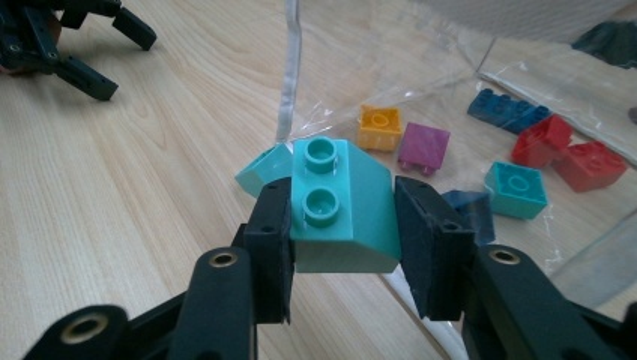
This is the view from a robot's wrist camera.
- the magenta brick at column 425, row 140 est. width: 3.1 centimeters.
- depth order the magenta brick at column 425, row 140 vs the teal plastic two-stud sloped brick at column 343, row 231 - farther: The magenta brick.
